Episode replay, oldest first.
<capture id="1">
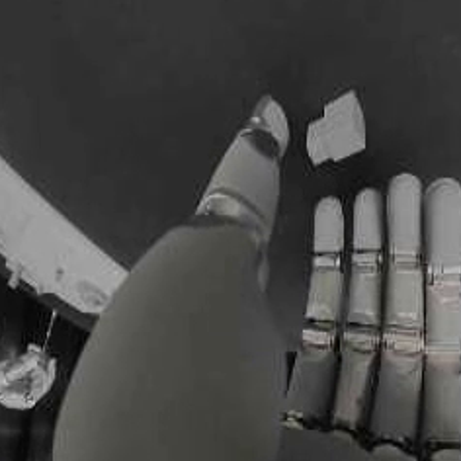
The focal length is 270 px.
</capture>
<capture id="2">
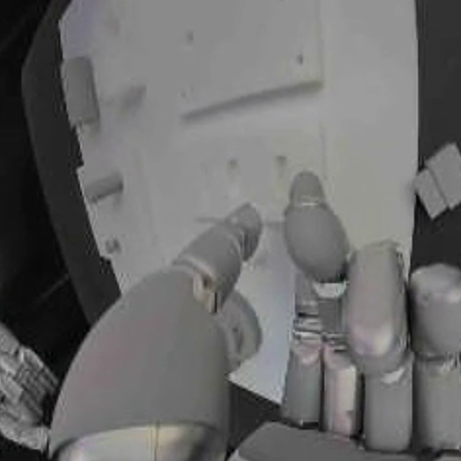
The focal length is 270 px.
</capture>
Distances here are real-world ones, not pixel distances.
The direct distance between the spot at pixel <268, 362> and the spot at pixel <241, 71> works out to 0.197 meters.
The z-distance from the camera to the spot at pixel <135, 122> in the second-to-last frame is 0.168 meters.
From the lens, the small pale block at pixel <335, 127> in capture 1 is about 0.110 meters away.
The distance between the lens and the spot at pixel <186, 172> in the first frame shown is 0.189 meters.
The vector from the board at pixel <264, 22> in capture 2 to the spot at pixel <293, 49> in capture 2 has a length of 0.023 meters.
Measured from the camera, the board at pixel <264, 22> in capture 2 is 0.139 meters away.
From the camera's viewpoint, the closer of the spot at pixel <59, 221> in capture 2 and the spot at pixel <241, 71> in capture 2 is the spot at pixel <241, 71> in capture 2.
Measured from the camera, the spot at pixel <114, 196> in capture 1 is 0.230 meters away.
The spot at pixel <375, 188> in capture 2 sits 0.133 meters from the camera.
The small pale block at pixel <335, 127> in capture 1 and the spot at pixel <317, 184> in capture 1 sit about 0.055 meters from each other.
